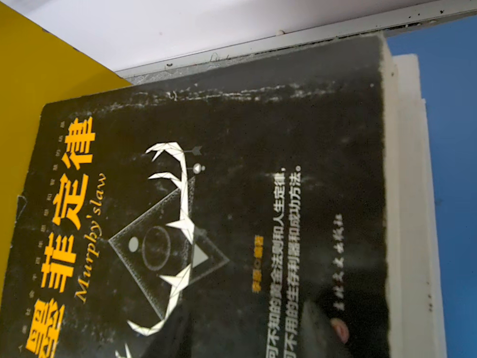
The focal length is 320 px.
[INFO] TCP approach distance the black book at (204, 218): 42 mm
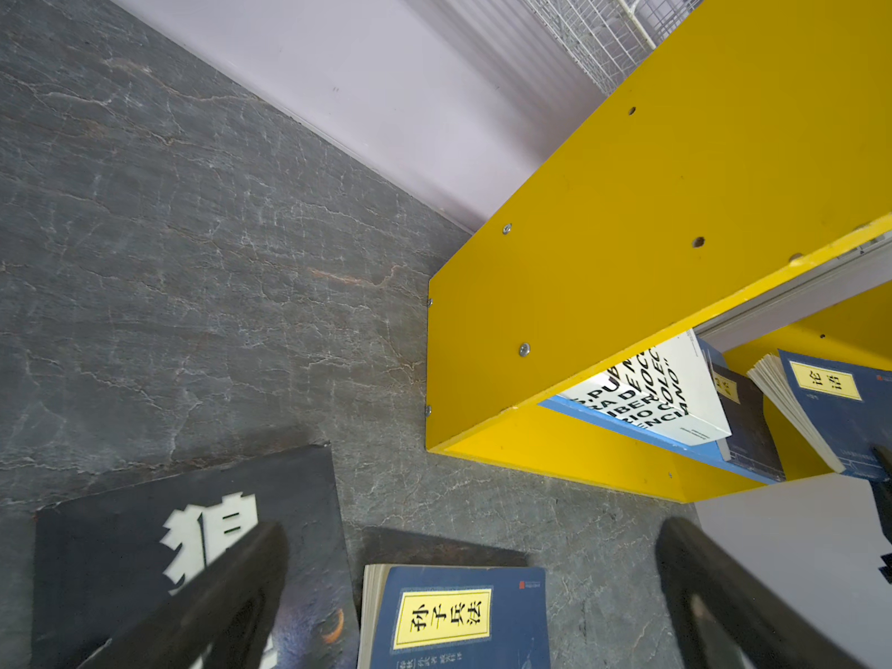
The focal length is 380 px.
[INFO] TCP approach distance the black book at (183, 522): 87 mm
